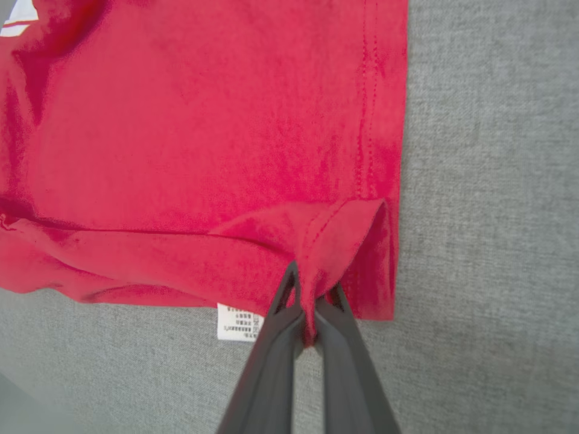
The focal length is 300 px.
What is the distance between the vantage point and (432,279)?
10.1 cm

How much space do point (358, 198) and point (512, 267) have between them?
0.058m

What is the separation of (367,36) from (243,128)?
0.066m

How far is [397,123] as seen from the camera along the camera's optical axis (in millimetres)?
112

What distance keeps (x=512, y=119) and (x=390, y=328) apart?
0.083m

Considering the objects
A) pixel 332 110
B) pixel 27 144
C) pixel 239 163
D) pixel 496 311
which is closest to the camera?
pixel 496 311

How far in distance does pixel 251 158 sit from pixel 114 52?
135 millimetres

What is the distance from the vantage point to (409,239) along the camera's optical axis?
105 mm

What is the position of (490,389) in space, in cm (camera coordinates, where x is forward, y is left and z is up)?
(9.1, -6.7, -5.8)

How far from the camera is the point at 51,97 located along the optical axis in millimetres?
234

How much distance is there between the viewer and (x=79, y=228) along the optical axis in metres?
0.208

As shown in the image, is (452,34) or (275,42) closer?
(452,34)

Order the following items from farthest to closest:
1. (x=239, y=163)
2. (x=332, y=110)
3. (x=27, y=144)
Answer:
(x=27, y=144) → (x=239, y=163) → (x=332, y=110)

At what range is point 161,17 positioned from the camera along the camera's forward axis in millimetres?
182

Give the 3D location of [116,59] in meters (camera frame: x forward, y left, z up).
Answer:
(0.200, 0.110, 0.100)

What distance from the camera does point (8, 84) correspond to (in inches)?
9.31

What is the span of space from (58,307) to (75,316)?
2.3 centimetres

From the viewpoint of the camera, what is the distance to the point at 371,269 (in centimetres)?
11.0

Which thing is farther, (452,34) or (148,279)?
(148,279)

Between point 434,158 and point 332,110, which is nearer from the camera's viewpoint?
point 434,158

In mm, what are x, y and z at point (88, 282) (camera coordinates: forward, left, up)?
(190, 127, -41)

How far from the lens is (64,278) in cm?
20.0
